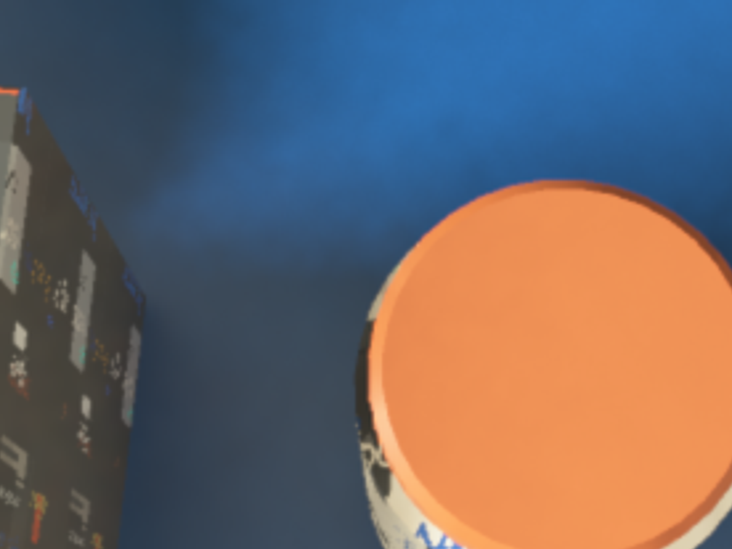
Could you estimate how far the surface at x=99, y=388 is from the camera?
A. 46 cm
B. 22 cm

A

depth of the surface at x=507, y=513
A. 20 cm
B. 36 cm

B

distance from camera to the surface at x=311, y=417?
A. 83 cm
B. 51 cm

B

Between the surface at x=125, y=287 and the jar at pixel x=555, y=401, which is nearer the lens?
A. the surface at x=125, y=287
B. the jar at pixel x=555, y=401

B

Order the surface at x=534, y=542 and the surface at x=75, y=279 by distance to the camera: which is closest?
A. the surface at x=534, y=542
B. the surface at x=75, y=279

A

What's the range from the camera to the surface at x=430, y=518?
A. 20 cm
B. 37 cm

B

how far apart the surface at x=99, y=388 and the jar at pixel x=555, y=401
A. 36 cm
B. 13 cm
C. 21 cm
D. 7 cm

B

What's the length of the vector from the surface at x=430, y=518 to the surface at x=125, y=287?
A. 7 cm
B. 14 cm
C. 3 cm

B

